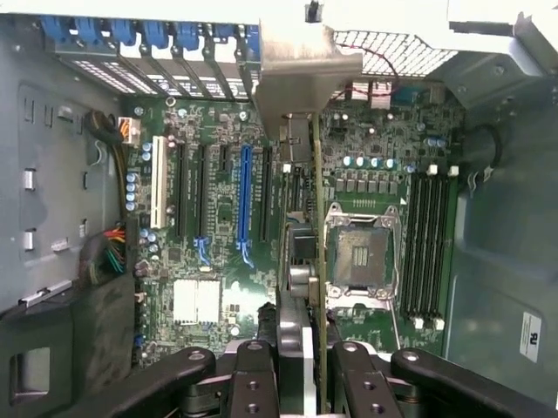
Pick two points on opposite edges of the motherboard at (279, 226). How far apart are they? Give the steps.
Real size ~ 30.4 cm
Edge pixels: (140, 232), (453, 220)
Size in the image = sqrt((453 - 140)**2 + (232 - 220)**2) = 313 px
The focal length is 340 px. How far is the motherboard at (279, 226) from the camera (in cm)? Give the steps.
Depth = focal length * real size / size in the image = 340 * 30.4 / 313 = 33.0 cm
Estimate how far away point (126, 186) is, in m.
0.326
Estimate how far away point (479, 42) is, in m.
0.192
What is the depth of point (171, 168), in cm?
33.0
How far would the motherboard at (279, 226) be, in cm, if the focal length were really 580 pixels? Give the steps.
Depth = focal length * real size / size in the image = 580 * 30.4 / 313 = 56.3 cm
